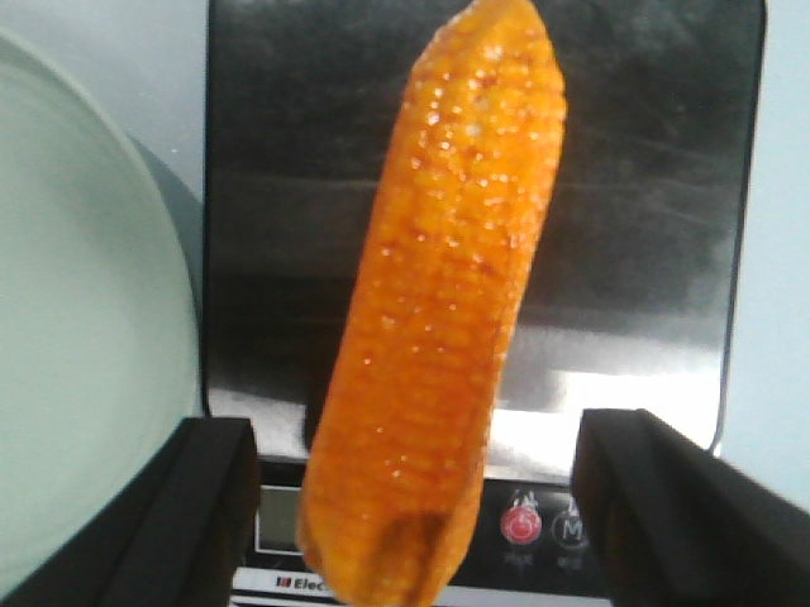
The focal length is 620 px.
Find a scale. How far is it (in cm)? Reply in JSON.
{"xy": [623, 329], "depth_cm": 16.2}
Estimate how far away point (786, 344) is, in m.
0.197
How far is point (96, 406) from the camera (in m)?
0.208
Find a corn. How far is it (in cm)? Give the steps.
Position in the image: (395, 468)
Edge pixels: (356, 283), (515, 320)
Size in pixels = √((515 - 356)² + (320 - 283)²) = 163 px
Actual size ≈ 3.4 cm
Depth = focal length × actual size / size in pixels = 620 × 3.4 / 163 = 12.9 cm
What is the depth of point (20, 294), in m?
0.207
